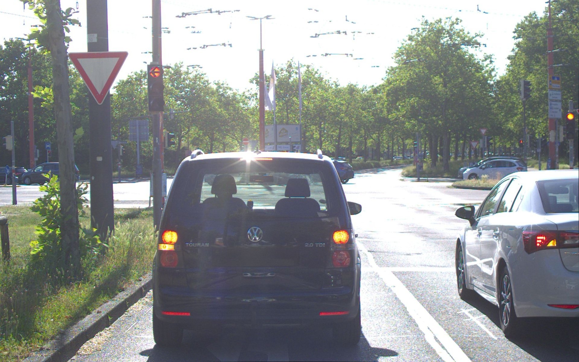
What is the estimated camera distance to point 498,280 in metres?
9.92

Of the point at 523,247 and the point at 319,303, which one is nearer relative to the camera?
the point at 319,303

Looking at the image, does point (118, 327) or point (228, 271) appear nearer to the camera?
point (228, 271)

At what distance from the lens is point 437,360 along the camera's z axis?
26.5ft

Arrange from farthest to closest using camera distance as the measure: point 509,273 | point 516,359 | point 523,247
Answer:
point 509,273
point 523,247
point 516,359

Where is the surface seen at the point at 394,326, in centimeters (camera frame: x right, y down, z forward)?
(102, 141, 982)

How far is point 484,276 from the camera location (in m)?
10.6

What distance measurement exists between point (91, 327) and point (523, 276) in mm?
3709

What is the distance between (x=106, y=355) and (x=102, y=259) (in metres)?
3.82

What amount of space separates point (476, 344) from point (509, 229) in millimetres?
1113

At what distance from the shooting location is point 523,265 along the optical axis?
28.5 feet

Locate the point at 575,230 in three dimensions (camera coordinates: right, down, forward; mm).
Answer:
(2287, 419, 8216)

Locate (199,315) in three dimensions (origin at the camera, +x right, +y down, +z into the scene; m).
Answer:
(-0.68, 1.06, 7.99)

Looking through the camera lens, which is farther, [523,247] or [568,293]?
[523,247]

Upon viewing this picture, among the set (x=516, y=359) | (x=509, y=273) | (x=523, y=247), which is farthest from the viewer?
(x=509, y=273)

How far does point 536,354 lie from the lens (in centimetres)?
844

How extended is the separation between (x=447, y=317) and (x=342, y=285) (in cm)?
265

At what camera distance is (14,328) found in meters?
7.94

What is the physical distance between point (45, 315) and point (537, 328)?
415 cm

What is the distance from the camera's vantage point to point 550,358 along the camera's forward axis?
822cm

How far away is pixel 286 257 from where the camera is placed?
8.04 meters

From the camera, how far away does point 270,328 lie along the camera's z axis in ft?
27.0

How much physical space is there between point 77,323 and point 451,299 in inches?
180
